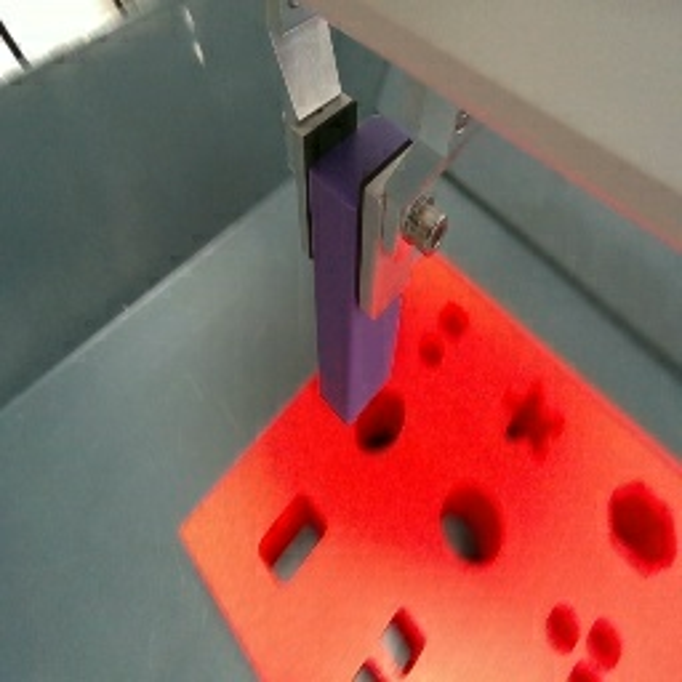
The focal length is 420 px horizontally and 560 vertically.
camera depth of the surface at 115,619: 26.3 cm.
the surface at 368,334 camera depth: 18.0 cm.
camera-to-surface at 251,654 distance: 21.0 cm.
the surface at 219,440 distance from viewpoint: 31.2 cm.
direct distance the surface at 115,619–the surface at 219,201: 26.4 cm.
the surface at 339,542 observed depth: 23.2 cm.
distance from the surface at 390,630 to the surface at 368,334: 13.2 cm.
